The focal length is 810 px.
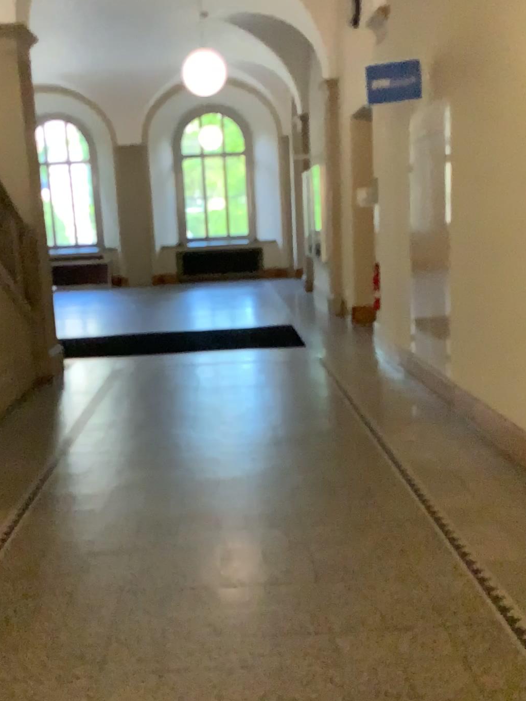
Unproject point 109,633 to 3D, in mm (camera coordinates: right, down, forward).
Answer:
(-557, 1028, 2911)

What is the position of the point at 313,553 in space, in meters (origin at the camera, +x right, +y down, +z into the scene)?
(0.22, 0.88, 3.53)

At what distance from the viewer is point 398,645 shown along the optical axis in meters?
2.78

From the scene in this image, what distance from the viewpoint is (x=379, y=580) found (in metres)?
3.26

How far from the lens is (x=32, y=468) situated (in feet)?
16.2

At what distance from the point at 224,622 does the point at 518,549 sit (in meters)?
1.34

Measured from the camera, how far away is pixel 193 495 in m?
4.31

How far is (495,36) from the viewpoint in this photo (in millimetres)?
4603

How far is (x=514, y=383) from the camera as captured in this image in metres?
4.52

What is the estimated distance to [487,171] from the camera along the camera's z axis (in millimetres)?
4796

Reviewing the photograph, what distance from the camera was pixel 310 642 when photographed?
111 inches

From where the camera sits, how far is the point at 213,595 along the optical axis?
125 inches

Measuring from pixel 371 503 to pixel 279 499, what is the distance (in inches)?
18.7

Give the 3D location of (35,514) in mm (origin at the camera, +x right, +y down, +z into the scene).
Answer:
(-1175, 849, 4141)
